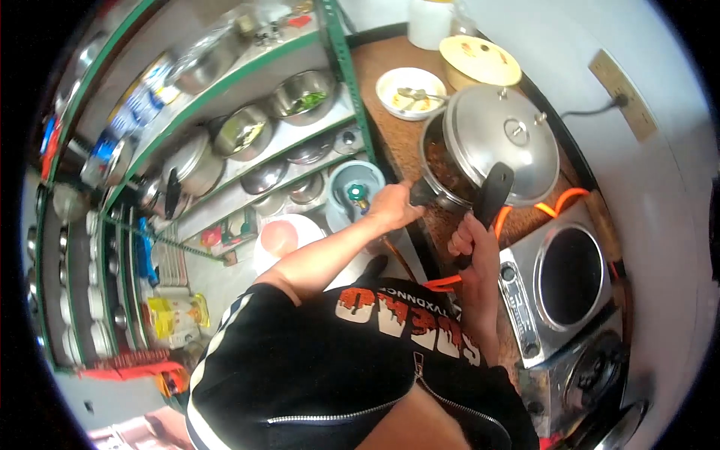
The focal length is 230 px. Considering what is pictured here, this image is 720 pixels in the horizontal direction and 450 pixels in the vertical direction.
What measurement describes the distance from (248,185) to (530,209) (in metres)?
1.180

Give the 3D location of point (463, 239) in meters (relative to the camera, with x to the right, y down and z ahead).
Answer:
(0.133, 0.017, 0.325)

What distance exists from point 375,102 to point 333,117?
242 millimetres

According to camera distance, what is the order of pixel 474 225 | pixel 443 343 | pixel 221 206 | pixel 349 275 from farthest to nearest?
pixel 349 275
pixel 221 206
pixel 474 225
pixel 443 343

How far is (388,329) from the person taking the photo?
24.5 cm

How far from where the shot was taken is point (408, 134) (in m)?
0.638

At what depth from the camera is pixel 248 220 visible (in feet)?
3.928

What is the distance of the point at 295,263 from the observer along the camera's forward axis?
33.6 centimetres

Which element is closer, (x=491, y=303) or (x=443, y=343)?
(x=443, y=343)

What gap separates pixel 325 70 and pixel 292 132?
28.9cm

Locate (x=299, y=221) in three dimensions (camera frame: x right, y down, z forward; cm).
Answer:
(-37.7, -3.0, 113.1)

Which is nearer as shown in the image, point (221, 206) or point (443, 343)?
point (443, 343)

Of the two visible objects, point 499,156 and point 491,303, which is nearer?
point 491,303

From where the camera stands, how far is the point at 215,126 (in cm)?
70.4

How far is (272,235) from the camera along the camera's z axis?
0.969 meters

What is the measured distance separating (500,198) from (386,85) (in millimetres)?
490

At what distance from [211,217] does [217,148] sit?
0.479m

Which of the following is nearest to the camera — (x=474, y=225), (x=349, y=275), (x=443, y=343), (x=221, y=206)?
(x=443, y=343)

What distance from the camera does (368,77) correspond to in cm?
66.0

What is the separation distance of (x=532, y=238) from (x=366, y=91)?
65.8 centimetres

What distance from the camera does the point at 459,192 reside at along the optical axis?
0.519 metres

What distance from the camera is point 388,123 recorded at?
0.639 metres

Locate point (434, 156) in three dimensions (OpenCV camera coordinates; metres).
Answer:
(0.155, -0.184, 0.564)
